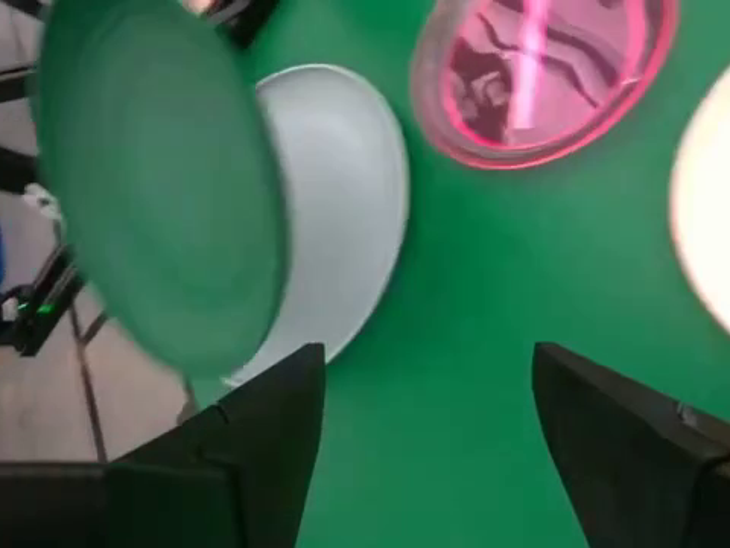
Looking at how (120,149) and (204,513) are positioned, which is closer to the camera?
(204,513)

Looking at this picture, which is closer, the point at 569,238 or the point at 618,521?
the point at 618,521

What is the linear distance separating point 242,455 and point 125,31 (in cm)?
30.2

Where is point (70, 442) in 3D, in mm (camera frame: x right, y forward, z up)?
(-1439, 2432, -823)

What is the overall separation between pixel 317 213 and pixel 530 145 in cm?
16.6

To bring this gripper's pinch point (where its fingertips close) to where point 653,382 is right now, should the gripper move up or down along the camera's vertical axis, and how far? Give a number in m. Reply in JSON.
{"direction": "down", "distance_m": 0.034}

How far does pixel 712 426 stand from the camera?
0.07 metres

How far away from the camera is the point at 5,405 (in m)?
2.98

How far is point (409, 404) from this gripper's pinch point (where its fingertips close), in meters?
0.22

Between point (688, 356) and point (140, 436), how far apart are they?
223.6cm

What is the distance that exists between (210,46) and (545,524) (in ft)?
0.99

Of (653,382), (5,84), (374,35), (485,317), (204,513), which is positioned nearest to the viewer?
(204,513)

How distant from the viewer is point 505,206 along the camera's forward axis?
29.9cm

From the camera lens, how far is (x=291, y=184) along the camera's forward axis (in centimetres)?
40.7

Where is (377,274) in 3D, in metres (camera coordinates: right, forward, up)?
(0.009, 0.331, -0.001)

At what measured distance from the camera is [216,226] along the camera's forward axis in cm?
29.2

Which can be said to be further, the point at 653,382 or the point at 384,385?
the point at 384,385

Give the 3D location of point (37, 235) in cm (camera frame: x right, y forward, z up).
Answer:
(-195.7, 298.4, 23.2)

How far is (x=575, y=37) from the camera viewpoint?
0.948 feet

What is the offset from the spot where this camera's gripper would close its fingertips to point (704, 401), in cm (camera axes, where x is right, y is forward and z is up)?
(14.4, 11.3, -4.0)

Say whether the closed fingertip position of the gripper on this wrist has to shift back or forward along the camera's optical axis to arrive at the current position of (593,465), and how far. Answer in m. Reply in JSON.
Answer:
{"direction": "back", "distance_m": 0.029}

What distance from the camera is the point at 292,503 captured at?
82mm

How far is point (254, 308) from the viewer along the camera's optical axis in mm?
283

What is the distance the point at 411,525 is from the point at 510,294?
0.15 m

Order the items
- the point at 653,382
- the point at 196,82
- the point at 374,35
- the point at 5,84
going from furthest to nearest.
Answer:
the point at 5,84, the point at 374,35, the point at 196,82, the point at 653,382

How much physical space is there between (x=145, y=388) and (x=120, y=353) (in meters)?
0.28

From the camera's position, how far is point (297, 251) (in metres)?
0.39
